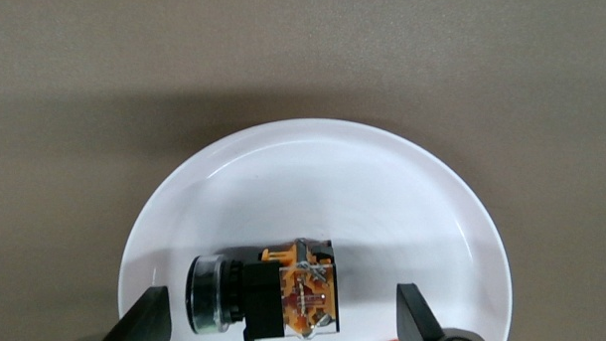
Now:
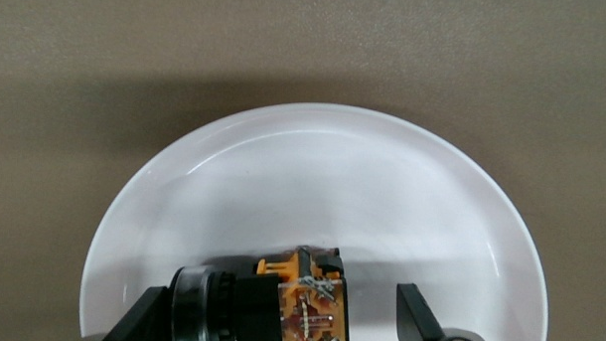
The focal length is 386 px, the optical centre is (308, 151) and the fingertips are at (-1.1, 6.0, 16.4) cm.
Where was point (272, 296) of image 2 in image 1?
[274, 278]
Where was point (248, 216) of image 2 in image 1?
[256, 212]
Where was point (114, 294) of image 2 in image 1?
[146, 277]
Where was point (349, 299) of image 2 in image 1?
[338, 280]
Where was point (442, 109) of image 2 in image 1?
[419, 120]
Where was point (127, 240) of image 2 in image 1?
[157, 234]
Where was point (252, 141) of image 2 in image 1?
[261, 150]
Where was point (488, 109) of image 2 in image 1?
[458, 120]
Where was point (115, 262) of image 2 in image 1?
[147, 252]
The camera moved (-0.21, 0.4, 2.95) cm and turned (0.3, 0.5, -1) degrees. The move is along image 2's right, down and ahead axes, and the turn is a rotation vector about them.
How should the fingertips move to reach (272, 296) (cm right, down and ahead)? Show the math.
Match in image 1: (274, 278)
Lens distortion: small
With the camera's turn undone = (274, 278) rotated by (-0.3, -0.5, 1) degrees = (268, 280)
Shift in y = 280 - 296 = -16 px
Pixels from centre = 280 - 151 = 129 px
Depth = (focal length × move down - pixels from centre × move ahead) / shift = (386 × 0.4 - 129 × 2.95) / (-16) = (154.4 - 380.55) / (-16) = -226.15 / (-16) = 14.1 cm
Right of the camera = (x - centre x) × depth / focal length = (272 - 308) × 14.1 / 386 = -1.3 cm
Down from the camera = (y - centre y) × depth / focal length = (296 - 151) × 14.1 / 386 = 5.3 cm
From the fingertips = (right, down, depth) - fingertips = (-1.3, 5.3, 14.1) - (-1.1, 6.0, 16.4) = (-0.2, -0.7, -2.3) cm
Between the fingers? yes
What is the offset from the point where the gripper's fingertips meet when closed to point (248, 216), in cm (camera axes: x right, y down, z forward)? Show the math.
Match in image 1: (256, 212)
Lens distortion: small
With the camera's turn undone = (256, 212) rotated by (-0.3, -0.5, 1) degrees = (251, 213)
Shift in x = 251 - 248 = 3 px, too small to triangulate
Estimated depth ≈ 16.0 cm
Right of the camera = (x - centre x) × depth / focal length = (248 - 308) × 16.0 / 386 = -2.5 cm
Down from the camera = (y - centre y) × depth / focal length = (216 - 151) × 16.0 / 386 = 2.7 cm
From the fingertips = (right, down, depth) - fingertips = (-2.5, 2.7, 16.0) - (-1.1, 6.0, 16.4) = (-1.4, -3.3, -0.4) cm
Between the fingers? no
